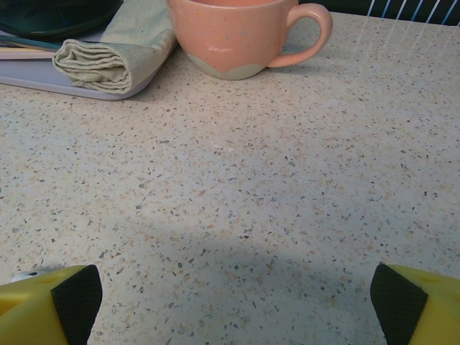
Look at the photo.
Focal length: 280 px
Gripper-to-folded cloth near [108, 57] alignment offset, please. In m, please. left: 0.097, up: 0.058
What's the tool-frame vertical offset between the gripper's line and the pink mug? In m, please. up: 0.073
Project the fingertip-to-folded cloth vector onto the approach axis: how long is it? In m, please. 0.166
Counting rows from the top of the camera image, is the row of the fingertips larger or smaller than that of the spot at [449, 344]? smaller
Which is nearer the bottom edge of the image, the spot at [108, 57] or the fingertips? the fingertips
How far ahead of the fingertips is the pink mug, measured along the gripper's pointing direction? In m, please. 0.175
